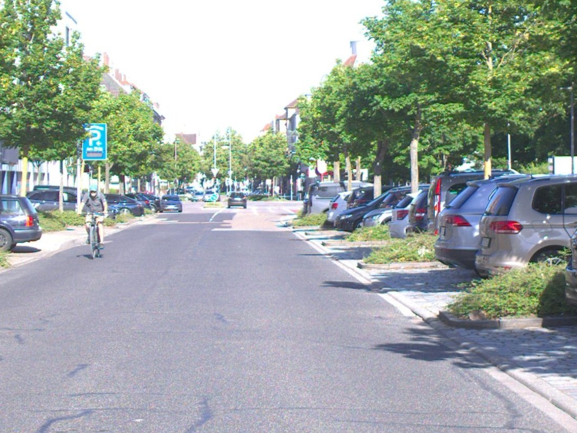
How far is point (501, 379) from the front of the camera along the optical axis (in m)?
14.7

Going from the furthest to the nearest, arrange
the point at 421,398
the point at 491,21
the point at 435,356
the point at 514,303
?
the point at 491,21 > the point at 514,303 > the point at 435,356 > the point at 421,398

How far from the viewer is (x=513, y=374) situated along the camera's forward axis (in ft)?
50.0

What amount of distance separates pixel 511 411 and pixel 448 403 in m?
0.51

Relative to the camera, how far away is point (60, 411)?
489 inches

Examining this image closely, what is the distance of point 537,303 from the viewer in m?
20.3

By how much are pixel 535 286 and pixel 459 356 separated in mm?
3908

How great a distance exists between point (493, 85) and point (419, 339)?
14.9m

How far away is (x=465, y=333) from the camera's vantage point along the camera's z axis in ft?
64.8

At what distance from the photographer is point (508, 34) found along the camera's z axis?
114 ft

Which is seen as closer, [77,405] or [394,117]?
[77,405]

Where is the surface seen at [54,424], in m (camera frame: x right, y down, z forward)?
(-1.52, 1.34, 11.65)

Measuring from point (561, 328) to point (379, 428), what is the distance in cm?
847

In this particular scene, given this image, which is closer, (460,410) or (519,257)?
(460,410)

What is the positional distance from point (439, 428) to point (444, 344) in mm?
6681

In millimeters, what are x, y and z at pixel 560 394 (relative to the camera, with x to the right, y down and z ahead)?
(2040, 1320, 13499)

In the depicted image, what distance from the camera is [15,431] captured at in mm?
11429

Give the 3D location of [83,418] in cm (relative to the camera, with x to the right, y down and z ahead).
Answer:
(-138, 135, 1210)

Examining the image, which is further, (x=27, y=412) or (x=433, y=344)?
(x=433, y=344)

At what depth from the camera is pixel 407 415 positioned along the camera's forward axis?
12.5m

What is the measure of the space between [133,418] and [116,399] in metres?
0.99

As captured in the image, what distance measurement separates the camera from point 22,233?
151 feet

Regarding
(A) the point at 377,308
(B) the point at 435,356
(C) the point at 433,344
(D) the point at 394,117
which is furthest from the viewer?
(D) the point at 394,117
